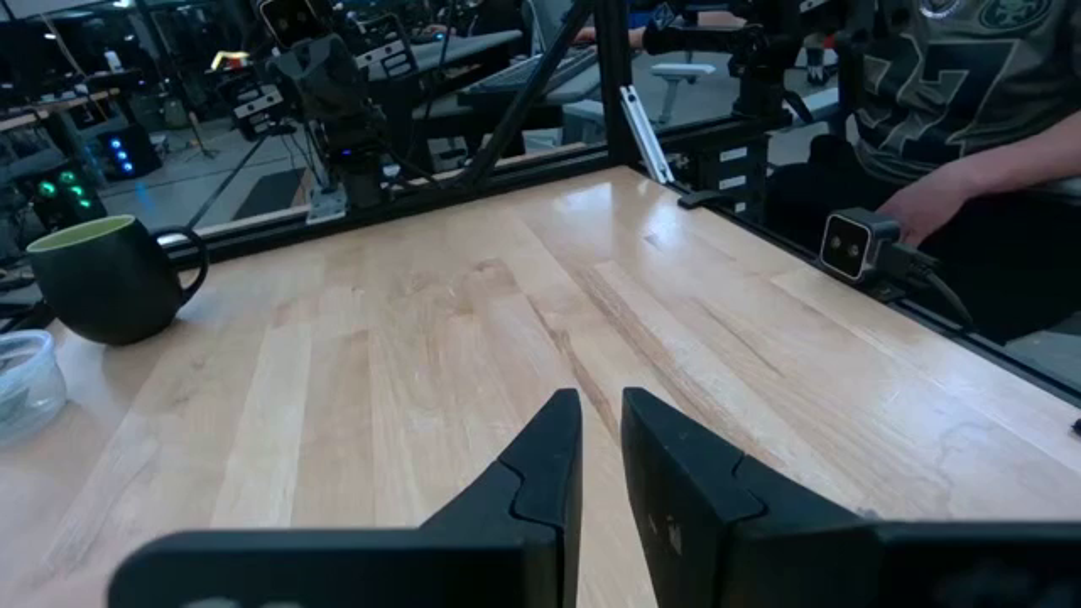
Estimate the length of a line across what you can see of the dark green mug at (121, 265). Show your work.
Actual size: about 11.4 cm
Edge pixels: (106, 219), (145, 337)
Size in pixels = sqrt((145 - 106)^2 + (337 - 219)^2) = 124 px
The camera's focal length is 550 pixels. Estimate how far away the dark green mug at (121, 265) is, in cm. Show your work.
Distance = focal length * actual size / size in pixels = 550 * 11.4 / 124 = 50.6 cm
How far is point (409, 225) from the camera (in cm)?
69.0
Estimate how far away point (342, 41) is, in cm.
50.2
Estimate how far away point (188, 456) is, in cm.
36.7
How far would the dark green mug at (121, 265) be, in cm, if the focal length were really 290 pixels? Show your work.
Distance = focal length * actual size / size in pixels = 290 * 11.4 / 124 = 26.7 cm
